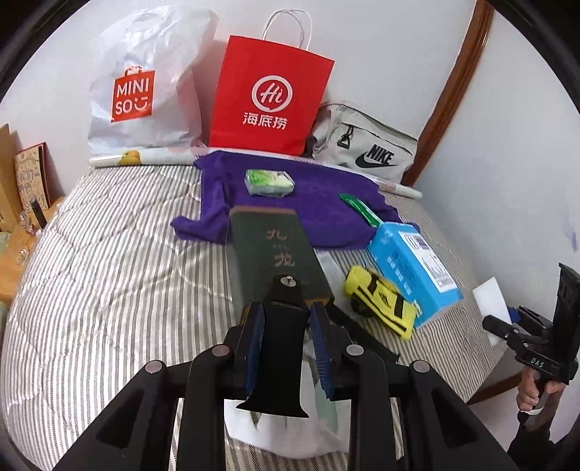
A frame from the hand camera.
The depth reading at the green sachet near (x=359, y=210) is 0.412 meters.
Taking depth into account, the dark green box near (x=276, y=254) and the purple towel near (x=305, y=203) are 0.208 meters apart.
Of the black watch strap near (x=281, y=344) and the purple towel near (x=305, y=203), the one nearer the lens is the black watch strap.
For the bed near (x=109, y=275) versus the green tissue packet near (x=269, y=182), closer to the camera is the bed.
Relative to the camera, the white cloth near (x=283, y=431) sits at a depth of 0.143 meters.
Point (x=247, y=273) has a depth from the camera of 0.175 meters.
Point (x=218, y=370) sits 0.067 meters from the camera.
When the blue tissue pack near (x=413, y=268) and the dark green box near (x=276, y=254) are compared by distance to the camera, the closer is the dark green box.
